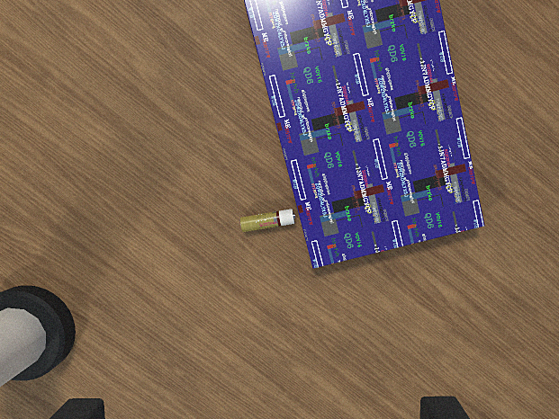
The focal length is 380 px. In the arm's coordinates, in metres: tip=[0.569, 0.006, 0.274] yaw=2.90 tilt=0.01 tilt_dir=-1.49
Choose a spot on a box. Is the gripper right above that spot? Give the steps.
Box: pixel (366, 122)
Spot straight below the gripper: (294, 231)
Error right in the picture ≈ 0.065 m
Error up in the picture ≈ 0.099 m
Picture right, in the arm's axes = (cos(yaw), sin(yaw)) = (cos(2.90), sin(2.90)) = (-0.971, 0.239)
Picture up, in the arm's axes = (-sin(yaw), cos(yaw)) = (-0.239, -0.971)
Move = error right × picture right + error up × picture up = 0.065 × (-0.971, 0.239) + 0.099 × (-0.239, -0.971) = (-0.087, -0.081) m
New position = tip + move = (0.569, 0.006) + (-0.087, -0.081) = (0.482, -0.075) m
Length of the move = √((-0.087)² + (-0.081)²) = 0.119 m
Lined up (within 0.02 m)? 0.119 ≥ 0.02, so no
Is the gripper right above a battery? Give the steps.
Battery: pixel (267, 220)
Spot straight below the gripper: (294, 231)
Error right in the picture ≈ -0.025 m
Error up in the picture ≈ 0.012 m
Picture right, in the arm's axes = (cos(yaw), sin(yaw)) = (cos(2.90), sin(2.90)) = (-0.971, 0.239)
Picture up, in the arm's axes = (-sin(yaw), cos(yaw)) = (-0.239, -0.971)
Move = error right × picture right + error up × picture up = -0.025 × (-0.971, 0.239) + 0.012 × (-0.239, -0.971) = (0.021, -0.018) m
New position = tip + move = (0.569, 0.006) + (0.021, -0.018) = (0.590, -0.012) m
Length of the move = √(0.021² + (-0.018)²) = 0.028 m
Lined up (within 0.02 m)? 0.028 ≥ 0.02, so no
